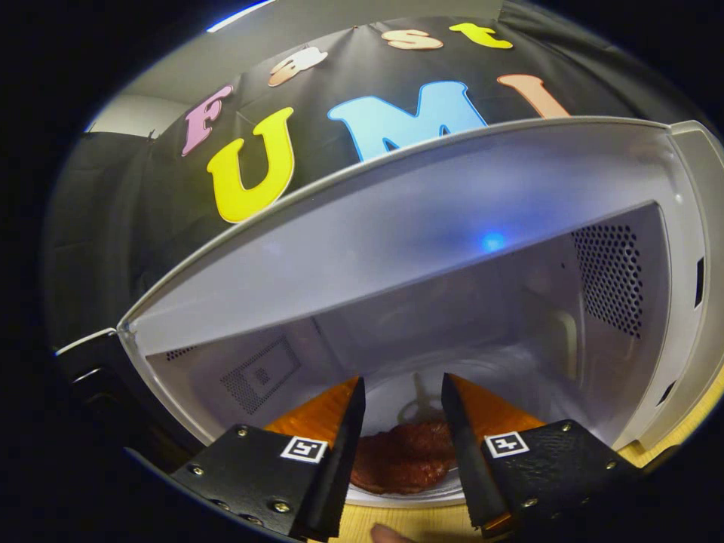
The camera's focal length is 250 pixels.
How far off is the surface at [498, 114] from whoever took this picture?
15 in

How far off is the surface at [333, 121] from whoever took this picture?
19 in

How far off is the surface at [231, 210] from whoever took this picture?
22 in

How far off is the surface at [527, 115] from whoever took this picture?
14 in

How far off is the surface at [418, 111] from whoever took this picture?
17 in

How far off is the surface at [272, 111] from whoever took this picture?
21 in

